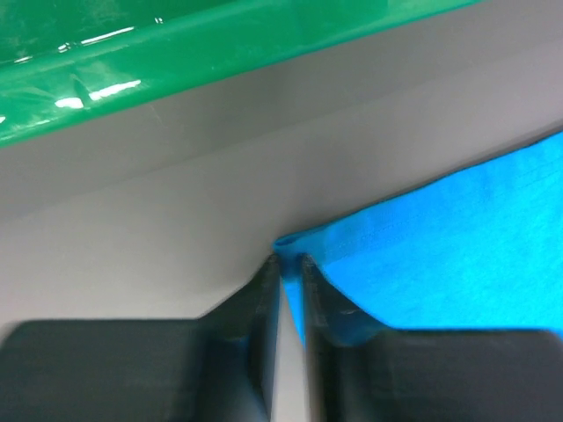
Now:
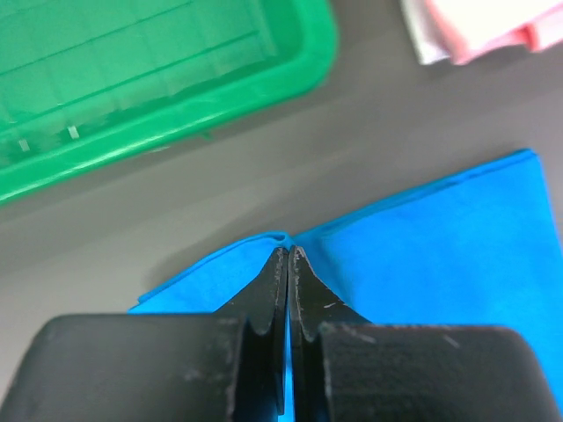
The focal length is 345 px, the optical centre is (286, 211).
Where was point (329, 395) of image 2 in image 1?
on the gripper
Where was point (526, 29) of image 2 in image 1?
out of view
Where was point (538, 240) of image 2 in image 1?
out of view
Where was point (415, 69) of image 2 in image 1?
out of view
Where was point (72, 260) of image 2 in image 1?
[339, 124]
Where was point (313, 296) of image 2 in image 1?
on the gripper
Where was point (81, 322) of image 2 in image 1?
on the gripper
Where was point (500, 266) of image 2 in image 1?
out of view
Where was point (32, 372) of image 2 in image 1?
on the gripper
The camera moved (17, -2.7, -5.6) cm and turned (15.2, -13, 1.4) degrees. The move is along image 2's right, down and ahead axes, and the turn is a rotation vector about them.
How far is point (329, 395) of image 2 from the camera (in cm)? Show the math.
Match in image 1: it moves with the camera, so can't triangulate
Depth ~ 3.1 cm
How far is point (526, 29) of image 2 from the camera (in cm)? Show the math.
Match in image 1: out of view, so can't triangulate
Depth ~ 13.0 cm
